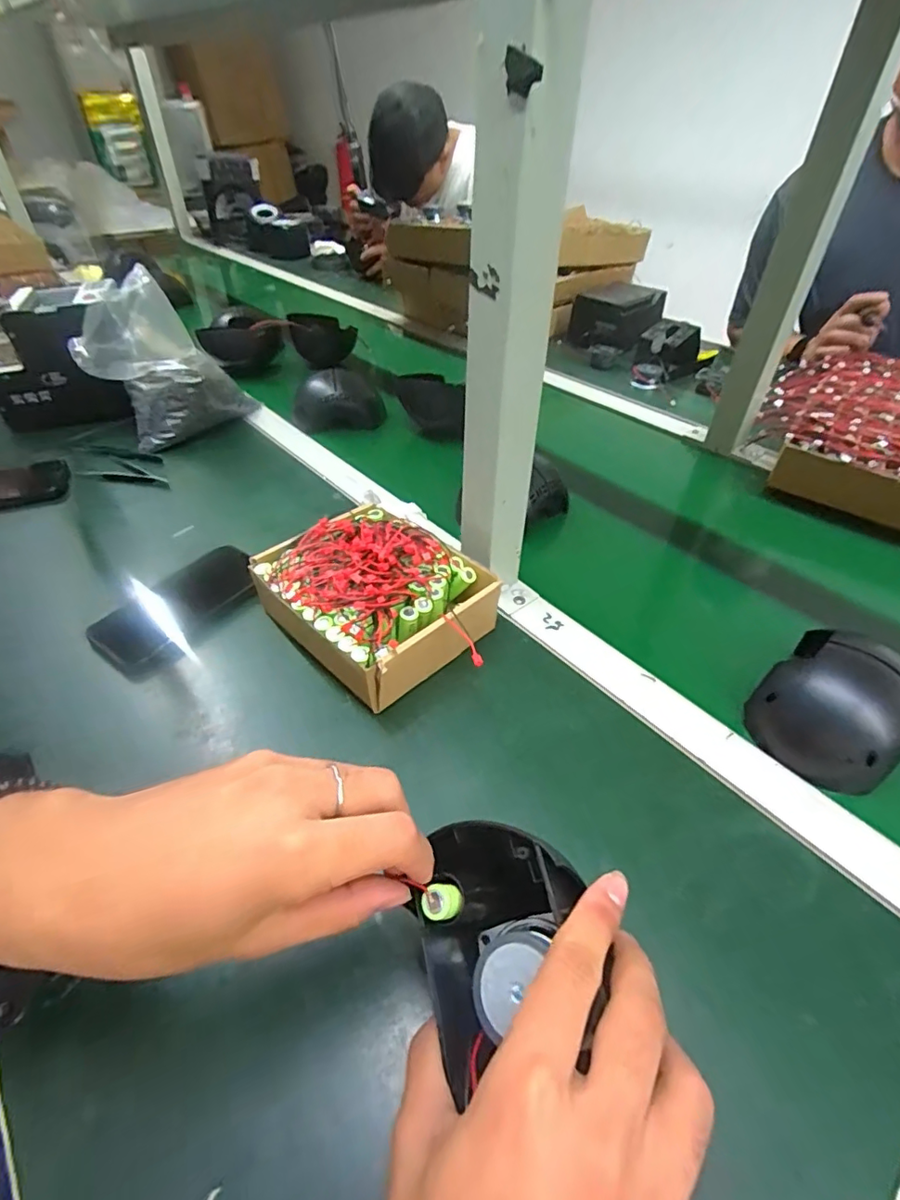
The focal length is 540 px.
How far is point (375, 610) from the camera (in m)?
0.39
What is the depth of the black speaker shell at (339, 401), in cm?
74.9
